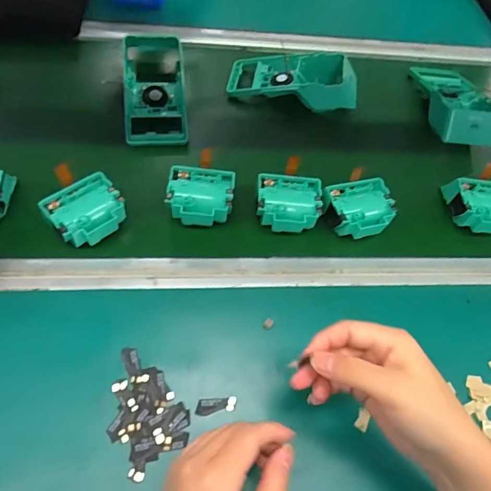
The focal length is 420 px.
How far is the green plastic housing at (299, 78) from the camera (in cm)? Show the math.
Endpoints: (226, 83), (357, 83)
Real size ≈ 19.5 cm
Apparent size = 357 - 226 = 131 px
Depth = focal length × real size / apparent size = 420 × 19.5 / 131 = 62.5 cm
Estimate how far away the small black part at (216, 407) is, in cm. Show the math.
Endpoints: (195, 408), (236, 404)
Real size ≈ 3.7 cm
Apparent size = √((236 - 195)² + (408 - 404)²) = 41 px
Depth = focal length × real size / apparent size = 420 × 3.7 / 41 = 37.9 cm
